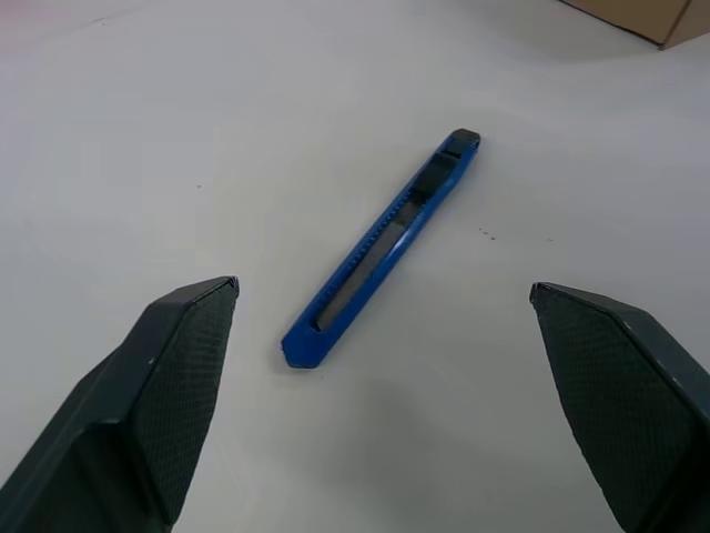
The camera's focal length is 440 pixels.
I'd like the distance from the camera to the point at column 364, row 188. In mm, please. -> 184 millimetres
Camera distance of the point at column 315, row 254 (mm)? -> 163 millimetres
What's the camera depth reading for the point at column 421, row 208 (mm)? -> 167 millimetres
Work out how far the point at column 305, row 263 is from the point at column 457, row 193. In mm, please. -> 68 millimetres
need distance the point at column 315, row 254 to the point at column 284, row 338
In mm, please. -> 38 millimetres
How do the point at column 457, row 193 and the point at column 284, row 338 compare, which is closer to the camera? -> The point at column 284, row 338
